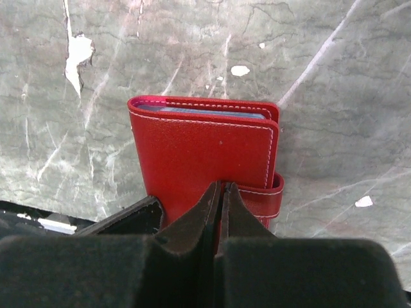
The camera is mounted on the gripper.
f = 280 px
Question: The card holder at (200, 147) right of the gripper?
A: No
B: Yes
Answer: A

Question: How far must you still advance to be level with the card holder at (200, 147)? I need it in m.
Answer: 0.010 meters

